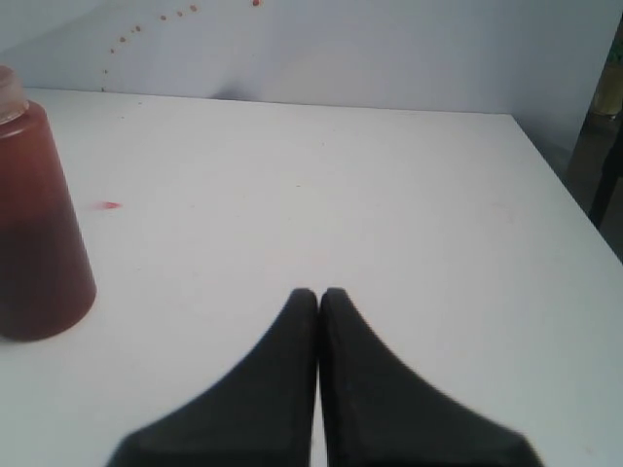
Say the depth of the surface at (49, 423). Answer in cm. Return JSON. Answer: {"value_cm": 27.8}
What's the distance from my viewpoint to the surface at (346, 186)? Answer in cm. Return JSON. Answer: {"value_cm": 51.4}
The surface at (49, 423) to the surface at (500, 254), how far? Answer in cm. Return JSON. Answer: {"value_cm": 36.4}
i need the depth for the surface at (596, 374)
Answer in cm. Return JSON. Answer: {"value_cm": 32.6}
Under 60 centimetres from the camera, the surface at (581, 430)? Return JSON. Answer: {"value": true}
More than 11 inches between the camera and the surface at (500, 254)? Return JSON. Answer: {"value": true}
